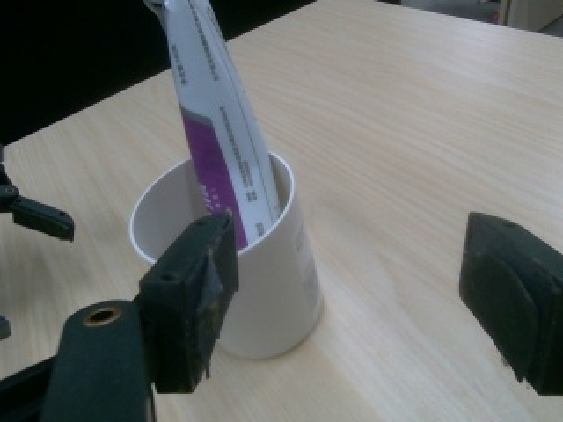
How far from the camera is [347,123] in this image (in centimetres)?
35.8

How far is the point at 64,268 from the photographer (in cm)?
31.1

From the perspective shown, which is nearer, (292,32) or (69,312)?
(69,312)

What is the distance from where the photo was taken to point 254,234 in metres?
0.190

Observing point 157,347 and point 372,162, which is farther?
point 372,162

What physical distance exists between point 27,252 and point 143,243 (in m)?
0.218

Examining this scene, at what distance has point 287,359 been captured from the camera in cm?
21.7

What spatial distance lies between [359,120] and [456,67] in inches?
5.21

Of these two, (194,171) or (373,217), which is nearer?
(194,171)

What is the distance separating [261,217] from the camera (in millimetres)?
188

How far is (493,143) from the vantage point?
0.980 ft

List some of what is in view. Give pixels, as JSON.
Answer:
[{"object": "cup", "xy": [245, 264]}]

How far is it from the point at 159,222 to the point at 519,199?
236mm

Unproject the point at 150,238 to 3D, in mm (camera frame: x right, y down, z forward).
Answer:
(-60, 13, 184)

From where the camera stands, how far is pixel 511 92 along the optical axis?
0.340 metres

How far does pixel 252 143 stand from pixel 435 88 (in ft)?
0.891

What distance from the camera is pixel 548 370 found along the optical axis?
2.59 inches

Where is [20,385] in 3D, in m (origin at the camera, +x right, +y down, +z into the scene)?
(-0.040, 0.027, 0.062)
